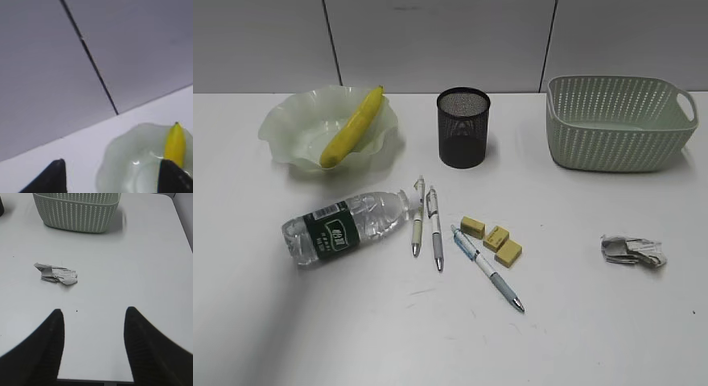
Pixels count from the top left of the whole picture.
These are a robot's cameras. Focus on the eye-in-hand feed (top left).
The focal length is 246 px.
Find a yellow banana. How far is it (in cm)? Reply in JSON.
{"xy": [175, 146], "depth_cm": 41.3}
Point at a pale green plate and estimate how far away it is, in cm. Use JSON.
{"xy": [118, 185], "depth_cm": 47.0}
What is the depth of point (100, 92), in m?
0.460
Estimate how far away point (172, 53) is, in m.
0.431
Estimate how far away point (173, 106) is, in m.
0.510
